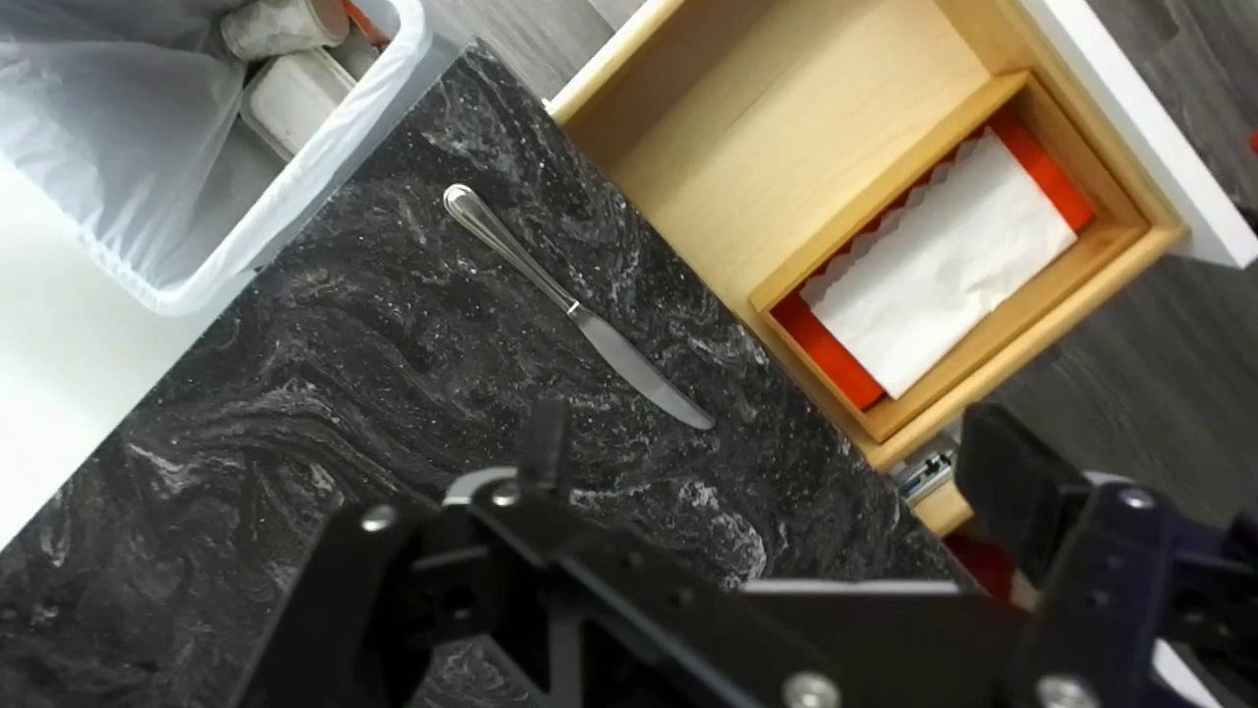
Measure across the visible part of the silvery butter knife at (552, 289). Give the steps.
Actual size: about 22.9 cm
Edge pixels: (447, 188), (700, 430)
Size in the image = sqrt((700 - 447)^2 + (430 - 188)^2) = 350 px
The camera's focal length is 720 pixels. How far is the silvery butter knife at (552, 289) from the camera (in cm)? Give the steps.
Distance from the camera = focal length * actual size / size in the image = 720 * 22.9 / 350 = 47.1 cm
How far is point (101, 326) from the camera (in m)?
0.83
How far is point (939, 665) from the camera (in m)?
0.08
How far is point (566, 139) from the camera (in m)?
0.45
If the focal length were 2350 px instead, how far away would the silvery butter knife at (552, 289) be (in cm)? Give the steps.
Distance from the camera = focal length * actual size / size in the image = 2350 * 22.9 / 350 = 153.8 cm
